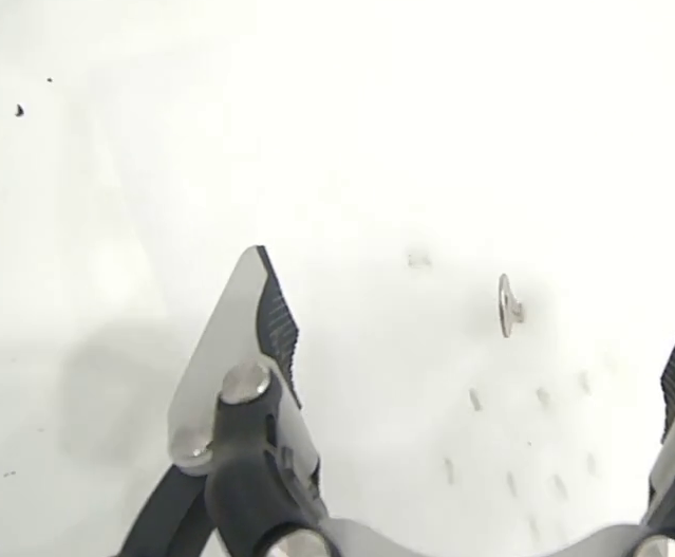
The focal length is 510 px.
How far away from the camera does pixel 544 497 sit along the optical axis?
0.546 ft

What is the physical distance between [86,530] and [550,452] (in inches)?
5.71

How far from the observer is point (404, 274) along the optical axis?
0.17 meters

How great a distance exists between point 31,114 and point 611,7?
0.731 ft

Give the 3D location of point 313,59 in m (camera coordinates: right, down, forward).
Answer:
(-0.009, -0.078, 0.181)

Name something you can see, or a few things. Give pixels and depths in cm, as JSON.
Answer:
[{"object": "thin key", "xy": [506, 308], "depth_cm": 17.2}]

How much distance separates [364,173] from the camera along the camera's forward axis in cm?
17.7

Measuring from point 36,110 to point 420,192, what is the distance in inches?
5.02

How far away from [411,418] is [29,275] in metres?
0.13

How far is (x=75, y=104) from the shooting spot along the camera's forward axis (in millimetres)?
178

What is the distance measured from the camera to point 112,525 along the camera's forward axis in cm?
16.5

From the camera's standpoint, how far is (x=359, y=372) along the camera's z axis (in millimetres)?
170

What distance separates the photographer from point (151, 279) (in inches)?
6.79

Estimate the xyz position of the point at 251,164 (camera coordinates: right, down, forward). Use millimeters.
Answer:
(-28, -39, 176)

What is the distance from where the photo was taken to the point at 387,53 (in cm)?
18.1
